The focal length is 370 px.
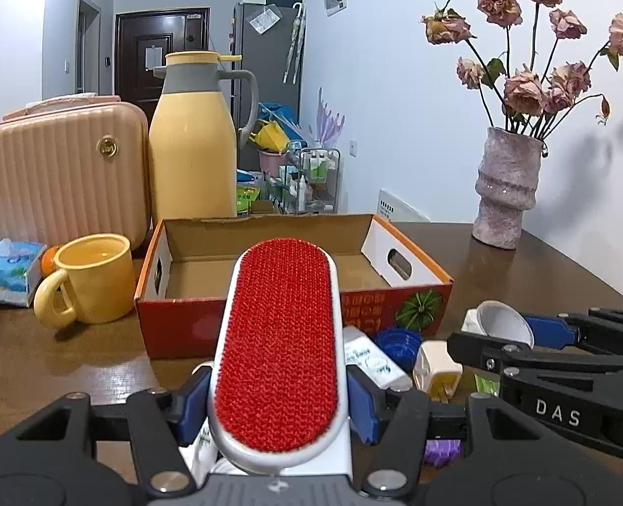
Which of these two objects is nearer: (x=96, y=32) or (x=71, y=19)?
(x=71, y=19)

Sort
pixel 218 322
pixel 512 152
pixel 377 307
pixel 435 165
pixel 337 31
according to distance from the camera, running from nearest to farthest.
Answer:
pixel 218 322 → pixel 377 307 → pixel 512 152 → pixel 435 165 → pixel 337 31

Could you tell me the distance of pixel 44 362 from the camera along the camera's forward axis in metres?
0.299

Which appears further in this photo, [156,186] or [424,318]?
[156,186]

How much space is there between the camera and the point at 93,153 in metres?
0.438

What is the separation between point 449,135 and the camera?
1.191m

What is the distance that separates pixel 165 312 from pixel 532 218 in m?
0.893

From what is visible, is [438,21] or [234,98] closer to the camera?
[438,21]

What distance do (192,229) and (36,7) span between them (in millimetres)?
2642

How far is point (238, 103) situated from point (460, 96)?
212.8cm

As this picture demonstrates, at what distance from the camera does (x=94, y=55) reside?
306.4 cm

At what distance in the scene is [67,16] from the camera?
83.09 inches

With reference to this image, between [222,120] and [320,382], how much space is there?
18.54 inches

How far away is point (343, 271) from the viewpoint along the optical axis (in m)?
0.538

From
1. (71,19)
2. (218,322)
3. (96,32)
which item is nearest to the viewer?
(218,322)

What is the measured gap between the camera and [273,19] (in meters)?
2.579

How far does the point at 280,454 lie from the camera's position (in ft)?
0.347

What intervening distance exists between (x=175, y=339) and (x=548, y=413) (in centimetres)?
30.8

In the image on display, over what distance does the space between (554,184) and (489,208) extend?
24.8 cm

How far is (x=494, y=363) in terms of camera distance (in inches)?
6.22

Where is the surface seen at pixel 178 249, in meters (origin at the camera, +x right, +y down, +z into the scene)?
(-0.192, -0.007, 0.516)

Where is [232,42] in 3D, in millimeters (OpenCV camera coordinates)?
(-619, -1787, 2735)

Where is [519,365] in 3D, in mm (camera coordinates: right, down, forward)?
(92, 47, 139)
